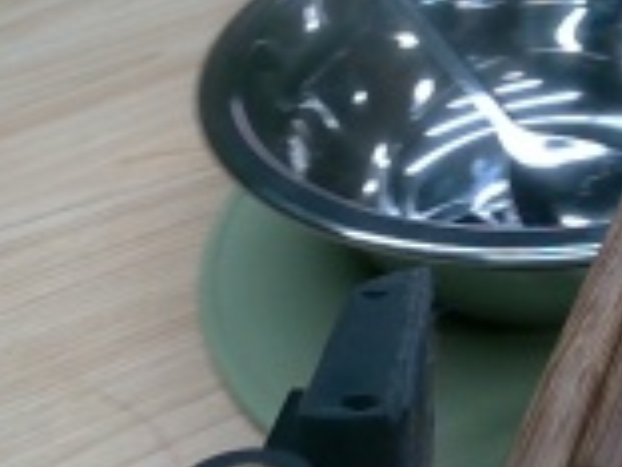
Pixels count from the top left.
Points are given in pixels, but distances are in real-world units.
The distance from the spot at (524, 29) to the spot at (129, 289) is 11.6 centimetres.
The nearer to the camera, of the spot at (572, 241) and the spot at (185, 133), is the spot at (572, 241).
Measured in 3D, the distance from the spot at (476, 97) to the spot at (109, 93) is 13.8 centimetres.
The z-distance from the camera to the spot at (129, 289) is 21.8 centimetres.
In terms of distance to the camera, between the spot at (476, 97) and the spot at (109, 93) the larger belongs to the spot at (109, 93).
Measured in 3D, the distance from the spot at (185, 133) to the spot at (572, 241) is 17.5 centimetres.
